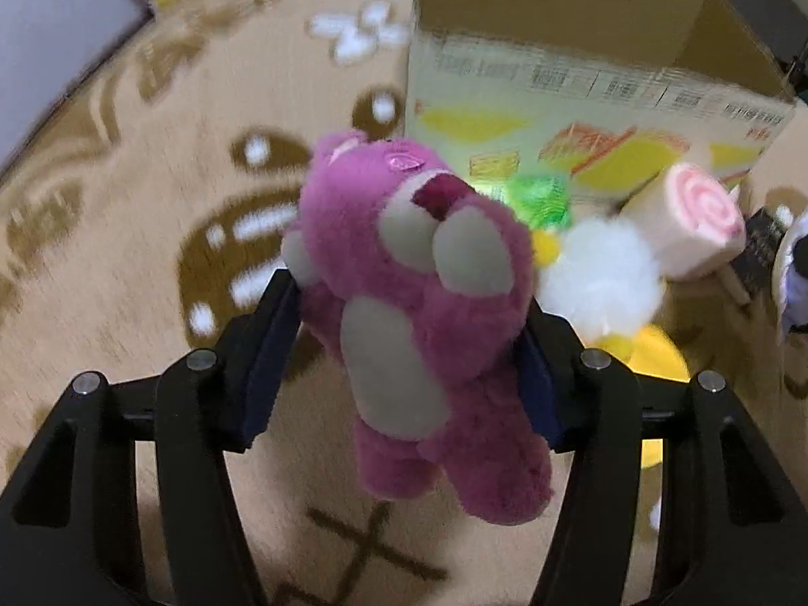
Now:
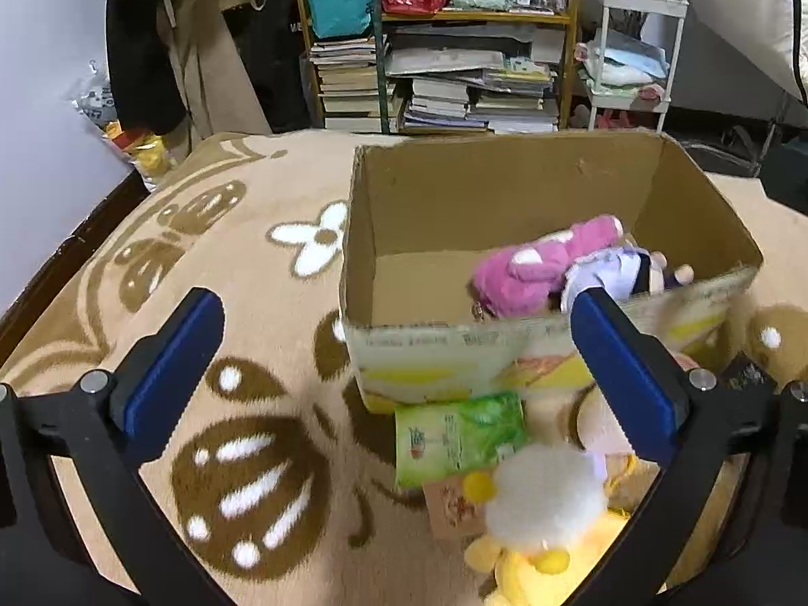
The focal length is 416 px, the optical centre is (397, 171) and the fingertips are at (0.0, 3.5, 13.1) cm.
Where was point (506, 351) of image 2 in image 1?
[567, 107]
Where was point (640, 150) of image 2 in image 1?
out of view
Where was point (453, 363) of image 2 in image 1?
[511, 114]
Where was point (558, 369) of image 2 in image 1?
[607, 155]
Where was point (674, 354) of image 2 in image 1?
[713, 178]
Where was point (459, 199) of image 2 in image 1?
out of view
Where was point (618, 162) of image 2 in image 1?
[665, 0]
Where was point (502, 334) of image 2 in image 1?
[570, 75]
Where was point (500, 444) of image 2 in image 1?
[549, 221]
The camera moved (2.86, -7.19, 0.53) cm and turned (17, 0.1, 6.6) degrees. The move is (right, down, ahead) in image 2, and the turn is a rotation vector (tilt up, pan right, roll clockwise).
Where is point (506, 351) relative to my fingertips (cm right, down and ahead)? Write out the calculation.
In image 1: (567, 107)
Lens distortion: too large to triangulate
Estimated depth ≈ 18.3 cm
Right of the camera ≈ 5.3 cm
Down from the camera ≈ 8.7 cm
Offset = (right, down, depth) - fingertips = (5.3, 8.7, 18.3) - (0.0, 3.5, 13.1) = (5.3, 5.2, 5.2) cm
Is that point where the fingertips would close? no
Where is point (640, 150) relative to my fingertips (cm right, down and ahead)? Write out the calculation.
In image 1: out of view, so can't triangulate
Estimated depth ≈ 28.7 cm
Right of the camera ≈ 19.1 cm
Down from the camera ≈ -1.7 cm
Offset = (right, down, depth) - fingertips = (19.1, -1.7, 28.7) - (0.0, 3.5, 13.1) = (19.1, -5.2, 15.6) cm
Is that point where the fingertips would close? no
